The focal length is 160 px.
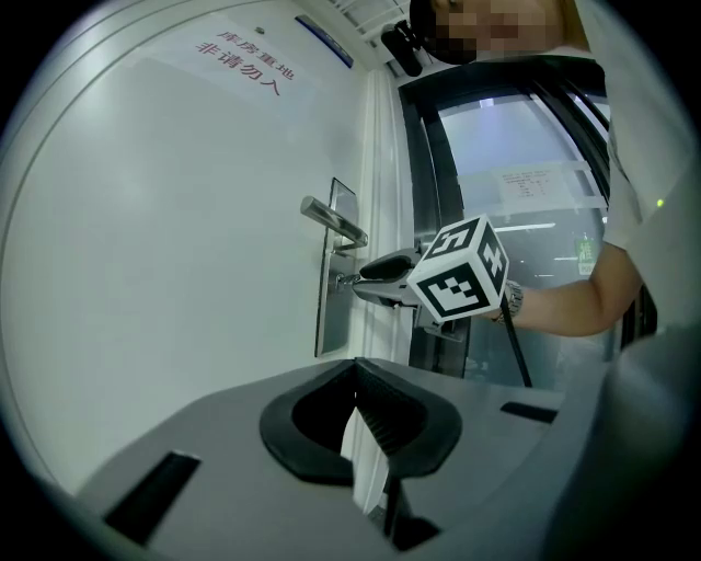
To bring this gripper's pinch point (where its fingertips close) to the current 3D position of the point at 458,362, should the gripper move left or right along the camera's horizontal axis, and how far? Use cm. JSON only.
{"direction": "right", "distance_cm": 38.3}

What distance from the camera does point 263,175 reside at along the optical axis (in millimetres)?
190

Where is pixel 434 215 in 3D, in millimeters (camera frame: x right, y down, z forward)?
(331, -261, 609)

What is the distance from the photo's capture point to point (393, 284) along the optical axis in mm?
210

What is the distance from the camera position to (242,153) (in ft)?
0.54

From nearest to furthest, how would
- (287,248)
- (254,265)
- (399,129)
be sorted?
1. (254,265)
2. (287,248)
3. (399,129)

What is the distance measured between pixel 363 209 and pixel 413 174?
0.49 meters

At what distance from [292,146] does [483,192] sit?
741 mm

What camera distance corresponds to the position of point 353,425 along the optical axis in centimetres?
29.2

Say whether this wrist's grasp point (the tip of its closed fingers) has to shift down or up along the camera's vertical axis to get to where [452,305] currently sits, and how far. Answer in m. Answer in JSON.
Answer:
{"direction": "up", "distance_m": 0.029}

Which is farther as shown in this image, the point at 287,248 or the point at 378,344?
the point at 378,344

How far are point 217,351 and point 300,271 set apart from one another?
0.15 m

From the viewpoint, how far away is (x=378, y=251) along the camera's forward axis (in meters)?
0.35

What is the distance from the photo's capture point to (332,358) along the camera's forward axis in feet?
0.92

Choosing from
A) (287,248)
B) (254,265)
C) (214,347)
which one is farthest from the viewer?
(287,248)

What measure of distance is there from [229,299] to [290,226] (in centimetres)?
13.0

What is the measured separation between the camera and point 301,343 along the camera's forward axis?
23.7 centimetres

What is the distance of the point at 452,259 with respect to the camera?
11.6 cm

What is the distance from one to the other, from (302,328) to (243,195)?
0.20 m

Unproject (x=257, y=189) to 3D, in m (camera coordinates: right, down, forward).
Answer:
(-0.125, -0.120, 0.186)

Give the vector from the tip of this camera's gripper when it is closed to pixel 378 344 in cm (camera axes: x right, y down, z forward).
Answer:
(4.7, 8.5, 22.5)

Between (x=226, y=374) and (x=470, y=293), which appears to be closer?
(x=470, y=293)

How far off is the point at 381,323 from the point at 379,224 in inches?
8.67

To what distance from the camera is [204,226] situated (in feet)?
0.46

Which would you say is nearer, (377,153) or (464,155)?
(377,153)

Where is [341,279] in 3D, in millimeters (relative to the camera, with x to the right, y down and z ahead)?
(-20, 1, 292)

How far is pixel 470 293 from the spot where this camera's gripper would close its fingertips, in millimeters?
102
